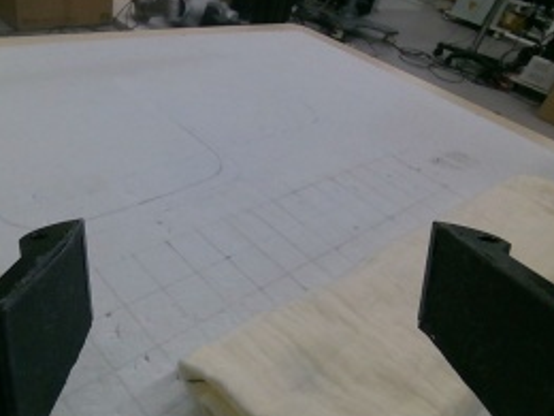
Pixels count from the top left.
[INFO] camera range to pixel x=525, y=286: 8cm
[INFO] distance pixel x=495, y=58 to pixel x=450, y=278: 385cm
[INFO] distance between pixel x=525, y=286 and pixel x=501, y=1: 422cm
